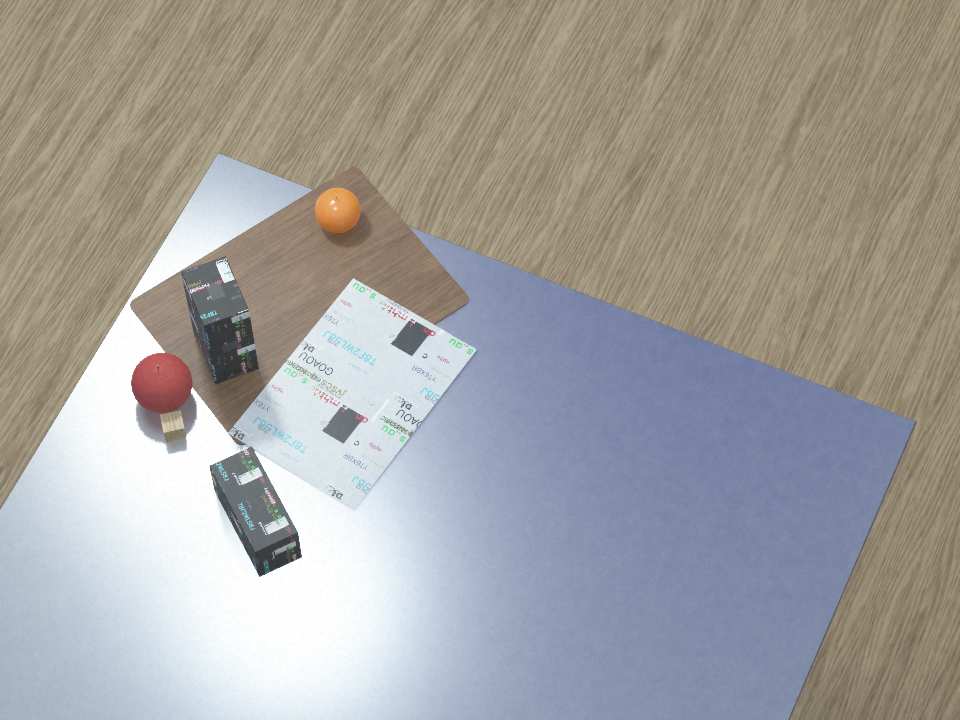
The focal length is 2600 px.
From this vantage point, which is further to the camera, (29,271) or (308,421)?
(29,271)

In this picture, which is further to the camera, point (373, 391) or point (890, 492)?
point (890, 492)

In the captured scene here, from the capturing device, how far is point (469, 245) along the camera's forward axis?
15.319ft

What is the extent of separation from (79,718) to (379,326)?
2.269 ft

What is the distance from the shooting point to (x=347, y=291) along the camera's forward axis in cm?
365.9

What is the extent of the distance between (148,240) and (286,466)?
125.7 centimetres

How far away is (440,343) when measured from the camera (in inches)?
142.38

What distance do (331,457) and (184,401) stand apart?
214 mm

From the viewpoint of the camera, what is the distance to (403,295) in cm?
365.6

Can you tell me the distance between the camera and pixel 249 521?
3.401 m

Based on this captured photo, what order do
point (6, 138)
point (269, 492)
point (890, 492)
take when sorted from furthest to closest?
point (6, 138) > point (890, 492) > point (269, 492)

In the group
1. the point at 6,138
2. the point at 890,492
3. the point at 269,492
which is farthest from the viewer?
the point at 6,138

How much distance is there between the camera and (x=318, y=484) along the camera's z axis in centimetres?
350.9

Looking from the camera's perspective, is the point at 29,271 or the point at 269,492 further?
the point at 29,271

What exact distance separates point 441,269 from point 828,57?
4.766 ft

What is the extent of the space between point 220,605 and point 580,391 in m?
0.576

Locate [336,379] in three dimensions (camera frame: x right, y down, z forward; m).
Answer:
(-0.198, 0.027, 3.589)

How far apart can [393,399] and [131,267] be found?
3.974 ft

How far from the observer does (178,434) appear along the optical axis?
3.535 metres

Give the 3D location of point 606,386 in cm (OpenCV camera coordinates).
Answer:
(17.4, 3.6, 358.3)

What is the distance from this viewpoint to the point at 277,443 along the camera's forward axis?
11.617ft

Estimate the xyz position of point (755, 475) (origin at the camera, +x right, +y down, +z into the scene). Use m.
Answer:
(0.372, 0.156, 3.513)

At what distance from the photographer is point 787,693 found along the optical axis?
3.357 meters
